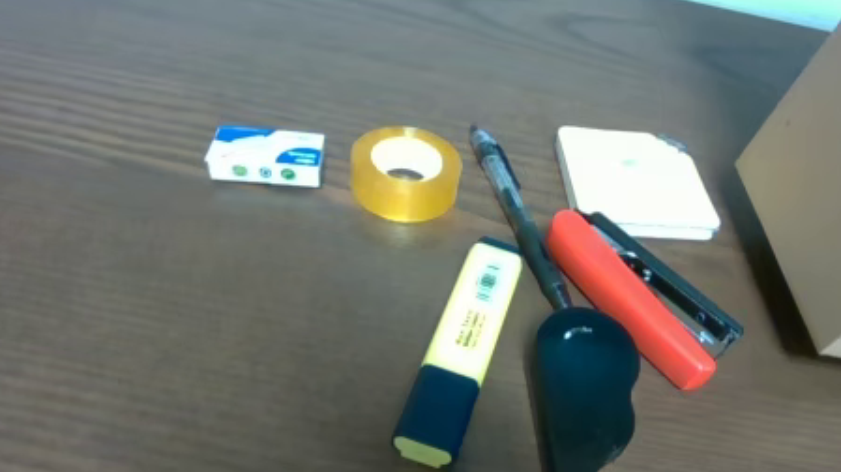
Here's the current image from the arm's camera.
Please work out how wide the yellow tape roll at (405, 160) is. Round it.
0.05m or so.
